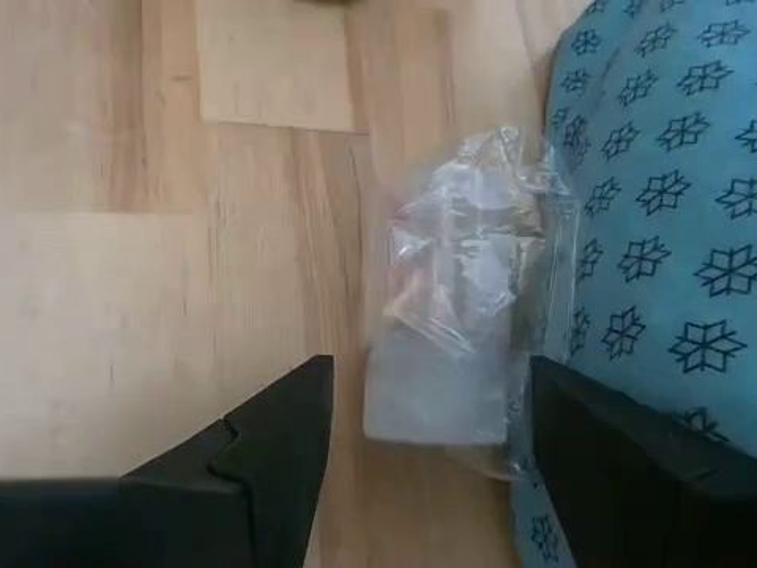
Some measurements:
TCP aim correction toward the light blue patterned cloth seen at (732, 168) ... right: 51 mm / up: 44 mm
